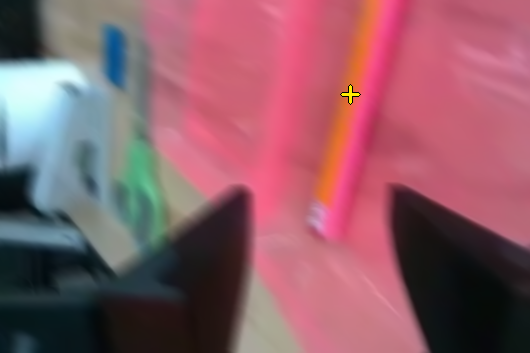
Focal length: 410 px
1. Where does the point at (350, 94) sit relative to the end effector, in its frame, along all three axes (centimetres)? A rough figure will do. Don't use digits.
Right by two centimetres, up by one centimetre and forward by seven centimetres
